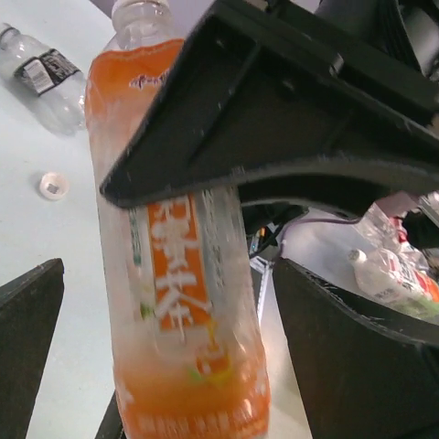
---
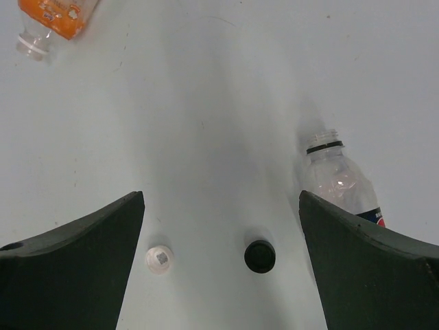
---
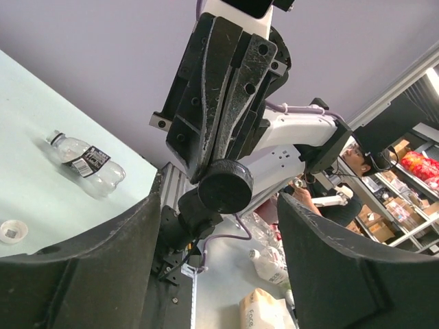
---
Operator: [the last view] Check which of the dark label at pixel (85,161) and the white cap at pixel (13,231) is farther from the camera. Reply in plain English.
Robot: The dark label sits farther back.
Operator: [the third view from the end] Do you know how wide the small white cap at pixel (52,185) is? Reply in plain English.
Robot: Roughly 3.2 centimetres.
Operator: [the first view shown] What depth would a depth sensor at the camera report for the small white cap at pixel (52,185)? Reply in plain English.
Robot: Estimated at 41.0 centimetres.
